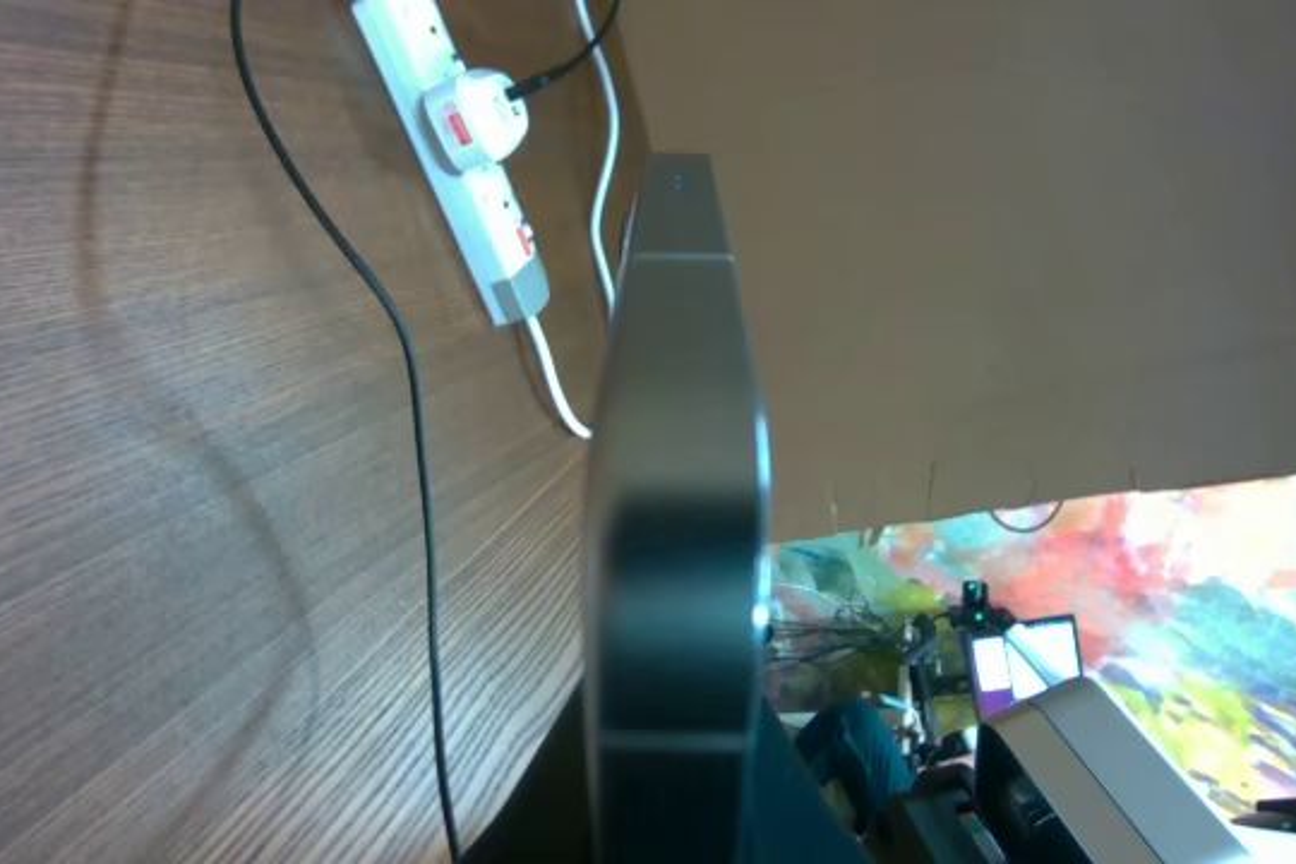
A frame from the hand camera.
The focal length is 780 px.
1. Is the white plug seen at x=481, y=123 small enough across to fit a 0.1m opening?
Yes
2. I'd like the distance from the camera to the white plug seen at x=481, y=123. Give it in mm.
435mm
